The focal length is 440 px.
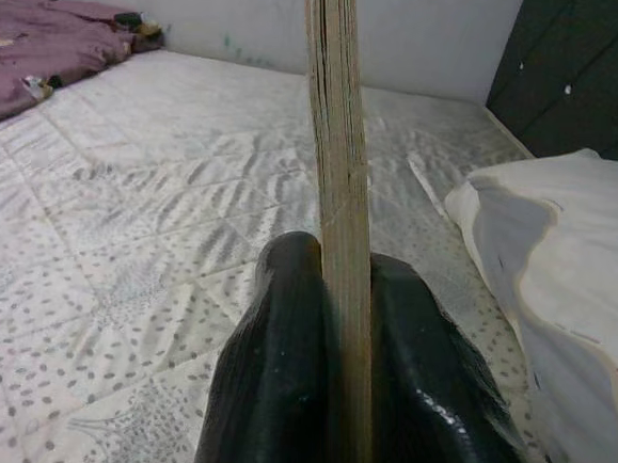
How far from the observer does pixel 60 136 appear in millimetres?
761

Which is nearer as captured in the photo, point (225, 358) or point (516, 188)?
point (225, 358)

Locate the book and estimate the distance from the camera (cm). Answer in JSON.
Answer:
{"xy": [338, 193], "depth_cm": 7.9}

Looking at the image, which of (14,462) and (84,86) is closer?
(14,462)

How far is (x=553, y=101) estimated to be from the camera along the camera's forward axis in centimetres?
100.4

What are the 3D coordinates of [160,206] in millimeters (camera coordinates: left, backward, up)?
(212, -620, 35)

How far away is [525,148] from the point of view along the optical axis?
1086 mm

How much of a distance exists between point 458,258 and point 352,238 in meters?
0.597

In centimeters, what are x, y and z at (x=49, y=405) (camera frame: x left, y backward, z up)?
(20.7, -34.5, -14.0)

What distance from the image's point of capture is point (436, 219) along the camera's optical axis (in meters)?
0.725

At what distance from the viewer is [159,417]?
1.150 feet

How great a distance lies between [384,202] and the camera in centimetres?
74.6

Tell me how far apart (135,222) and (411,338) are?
569 millimetres

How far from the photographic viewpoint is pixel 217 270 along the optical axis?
519 millimetres

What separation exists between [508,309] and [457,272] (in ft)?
0.402

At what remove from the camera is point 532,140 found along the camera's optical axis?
1.068 meters

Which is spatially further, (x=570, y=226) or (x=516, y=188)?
(x=516, y=188)

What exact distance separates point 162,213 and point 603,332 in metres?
0.520
